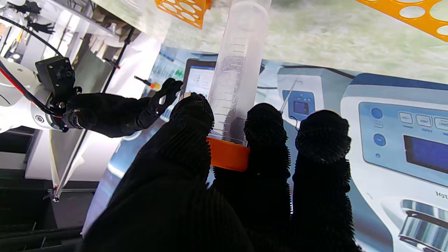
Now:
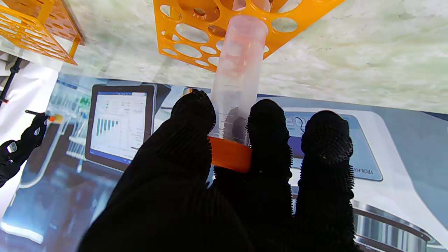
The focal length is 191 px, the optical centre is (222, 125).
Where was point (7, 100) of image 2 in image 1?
[119, 67]
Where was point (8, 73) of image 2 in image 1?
[122, 45]
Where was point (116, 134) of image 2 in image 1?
hidden
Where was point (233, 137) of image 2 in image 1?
moved
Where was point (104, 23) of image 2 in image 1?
out of view
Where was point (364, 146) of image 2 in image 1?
out of view
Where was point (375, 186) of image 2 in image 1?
out of view
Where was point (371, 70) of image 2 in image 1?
out of view
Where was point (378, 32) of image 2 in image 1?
out of view
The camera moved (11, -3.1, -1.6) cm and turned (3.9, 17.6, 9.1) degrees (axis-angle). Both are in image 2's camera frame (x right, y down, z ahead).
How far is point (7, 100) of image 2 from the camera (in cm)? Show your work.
Match in image 1: (119, 67)
Lens distortion: too large to triangulate
Estimated depth ≈ 109.1 cm
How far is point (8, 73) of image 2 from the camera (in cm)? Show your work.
Match in image 1: (122, 45)
Lens distortion: too large to triangulate
Estimated depth ≈ 117.8 cm
